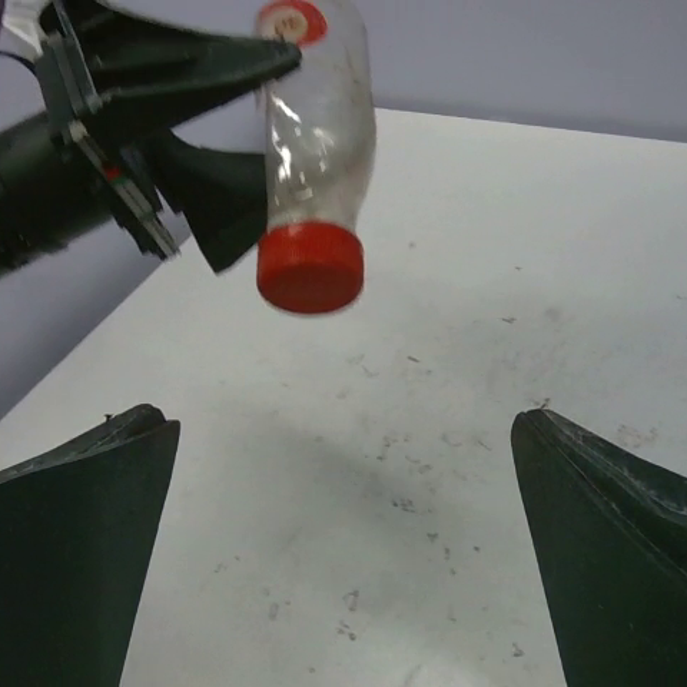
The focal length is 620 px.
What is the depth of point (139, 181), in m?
0.253
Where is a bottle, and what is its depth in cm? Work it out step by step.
Pixel: (319, 108)
Edge pixels: (267, 157), (373, 157)
Size in the image = 373 − 267 = 106 px
Actual size ≈ 4.3 cm
Distance = focal length × actual size / size in the image = 620 × 4.3 / 106 = 25.2 cm
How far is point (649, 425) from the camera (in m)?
0.452
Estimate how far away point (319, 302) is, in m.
0.238
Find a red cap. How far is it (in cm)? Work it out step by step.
Pixel: (311, 254)
Edge pixels: (258, 268), (362, 268)
Size in the image = 362 − 258 = 104 px
Actual size ≈ 3.8 cm
Distance = focal length × actual size / size in the image = 620 × 3.8 / 104 = 22.7 cm
